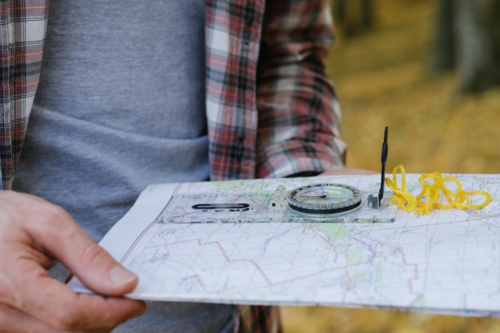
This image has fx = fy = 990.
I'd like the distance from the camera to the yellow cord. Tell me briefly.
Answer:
21.1 inches, roughly.
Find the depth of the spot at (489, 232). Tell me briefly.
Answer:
Around 19.5 inches.
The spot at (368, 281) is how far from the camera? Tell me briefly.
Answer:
Close to 18.2 inches.
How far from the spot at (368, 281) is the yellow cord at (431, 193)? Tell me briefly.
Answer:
I'd say 3.7 inches.
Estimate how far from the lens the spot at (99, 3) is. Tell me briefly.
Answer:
Its depth is about 23.1 inches.
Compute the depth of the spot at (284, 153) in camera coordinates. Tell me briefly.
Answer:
25.9 inches or so.
